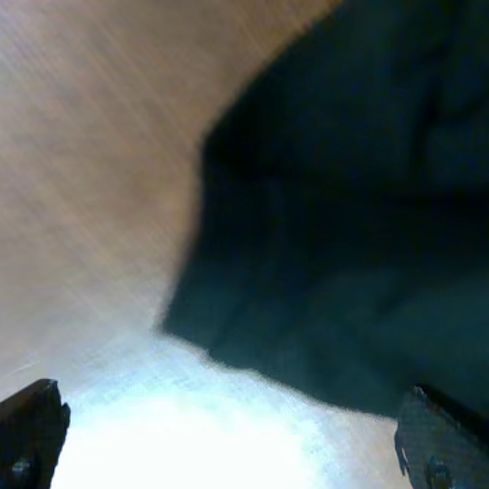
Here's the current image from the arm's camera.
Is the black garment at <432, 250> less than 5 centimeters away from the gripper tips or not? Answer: No
